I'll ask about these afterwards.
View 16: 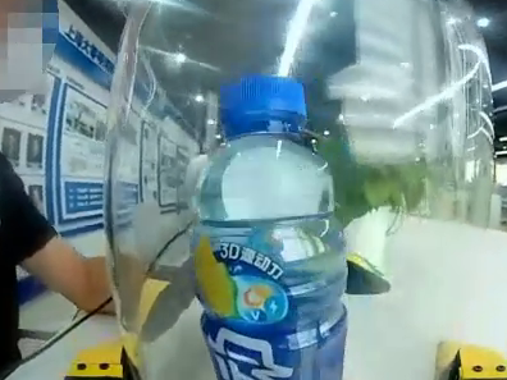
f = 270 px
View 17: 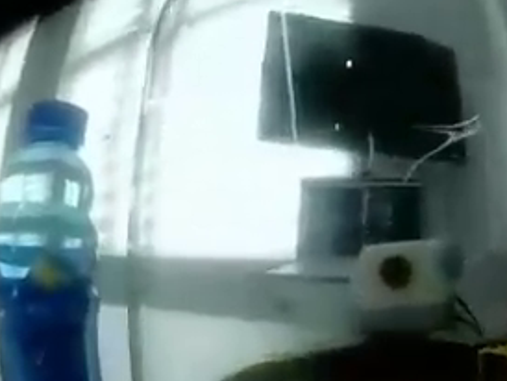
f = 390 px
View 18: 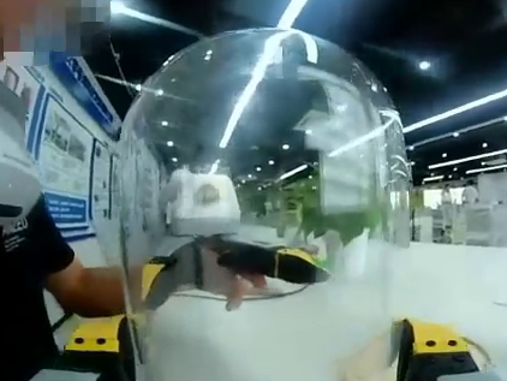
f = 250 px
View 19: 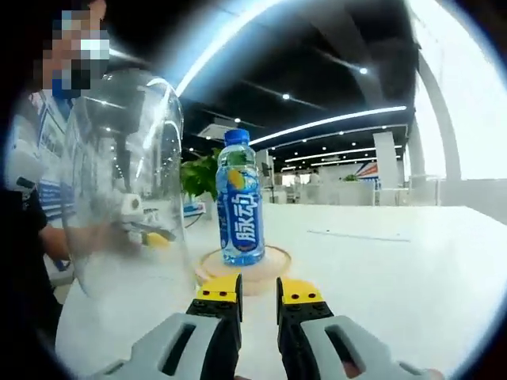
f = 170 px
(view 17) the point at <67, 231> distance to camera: 19 cm
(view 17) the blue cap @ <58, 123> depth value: 20 cm
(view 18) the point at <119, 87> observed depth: 323 cm
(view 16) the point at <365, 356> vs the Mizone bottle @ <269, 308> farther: the point at <365, 356>
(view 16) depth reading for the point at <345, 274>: 10 cm
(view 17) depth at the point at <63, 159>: 20 cm
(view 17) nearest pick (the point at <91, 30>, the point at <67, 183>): the point at <67, 183>
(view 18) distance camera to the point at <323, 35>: 240 cm
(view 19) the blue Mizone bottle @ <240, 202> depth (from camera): 23 cm
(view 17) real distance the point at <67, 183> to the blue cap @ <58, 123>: 4 cm
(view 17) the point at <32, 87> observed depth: 219 cm
